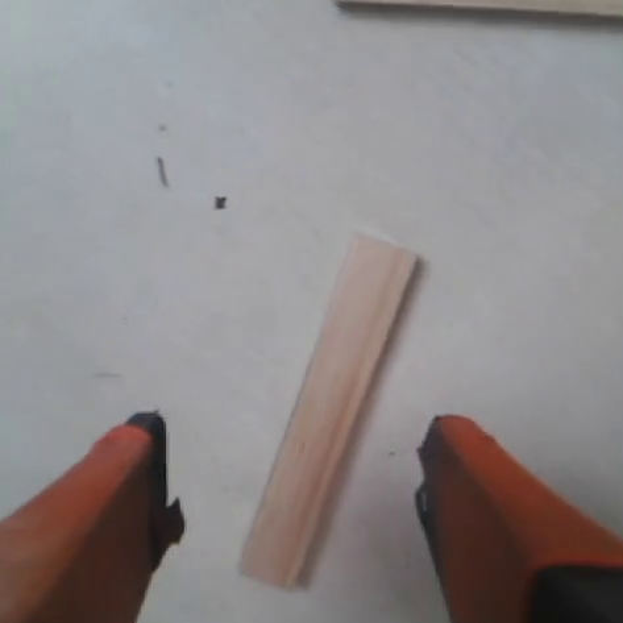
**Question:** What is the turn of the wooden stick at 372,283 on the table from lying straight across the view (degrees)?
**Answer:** roughly 71°

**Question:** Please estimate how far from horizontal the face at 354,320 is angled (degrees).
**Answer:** roughly 19°

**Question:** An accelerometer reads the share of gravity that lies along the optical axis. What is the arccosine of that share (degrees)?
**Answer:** roughly 12°

